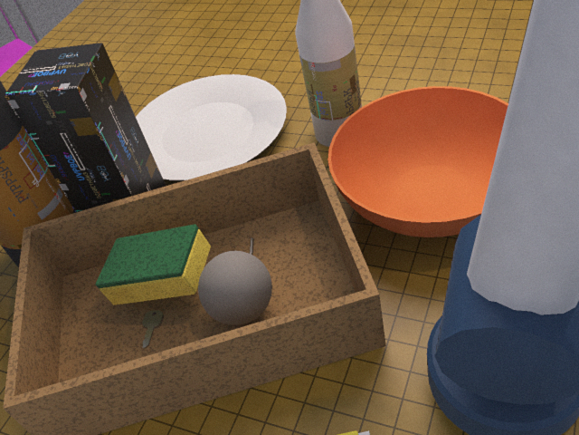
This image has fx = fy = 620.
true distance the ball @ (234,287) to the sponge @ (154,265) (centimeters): 8.1
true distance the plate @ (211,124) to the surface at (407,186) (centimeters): 27.9
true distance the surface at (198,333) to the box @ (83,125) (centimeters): 21.9
